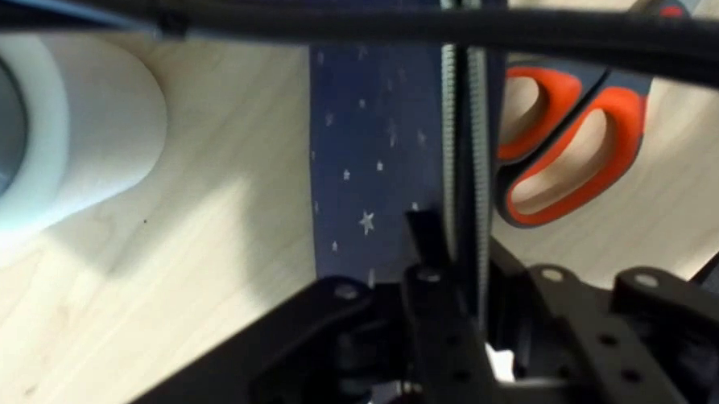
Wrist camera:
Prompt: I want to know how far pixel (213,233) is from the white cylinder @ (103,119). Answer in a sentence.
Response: In the real scene, pixel (213,233) and the white cylinder @ (103,119) are separated by 0.091 metres, point to point.

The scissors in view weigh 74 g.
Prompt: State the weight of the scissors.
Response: The scissors weigh 74 g.

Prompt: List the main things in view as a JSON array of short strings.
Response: ["scissors", "dark blue zippered item with stars", "white cylindrical object", "black cable", "black gripper", "light wooden surface"]

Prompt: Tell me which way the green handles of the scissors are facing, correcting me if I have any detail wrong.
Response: The scissors' handles are orange and dark grey, not green, and they point toward the bottom left of the photo.

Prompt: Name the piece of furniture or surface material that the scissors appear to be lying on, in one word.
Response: Wood

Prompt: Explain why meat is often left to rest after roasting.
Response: Resting lets the juices settle back through the meat, so less is lost when it is carved.

